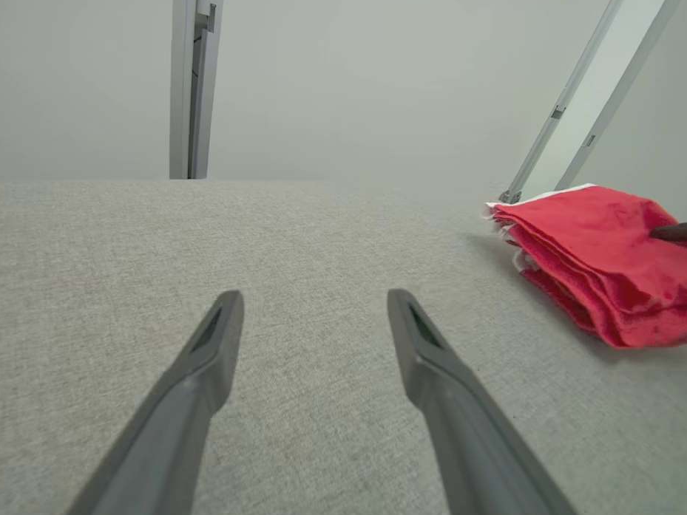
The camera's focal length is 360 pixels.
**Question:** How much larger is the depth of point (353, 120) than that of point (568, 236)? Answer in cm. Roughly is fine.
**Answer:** 45 centimeters.

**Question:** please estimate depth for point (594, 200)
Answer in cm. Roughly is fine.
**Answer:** 33 centimeters.

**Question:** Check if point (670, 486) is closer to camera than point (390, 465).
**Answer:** Nope.

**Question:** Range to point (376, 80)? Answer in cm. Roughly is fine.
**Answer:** 71 centimeters.

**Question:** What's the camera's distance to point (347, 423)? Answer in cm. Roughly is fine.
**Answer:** 15 centimeters.

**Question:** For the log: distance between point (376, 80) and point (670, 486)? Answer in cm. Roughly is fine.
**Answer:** 70 centimeters.

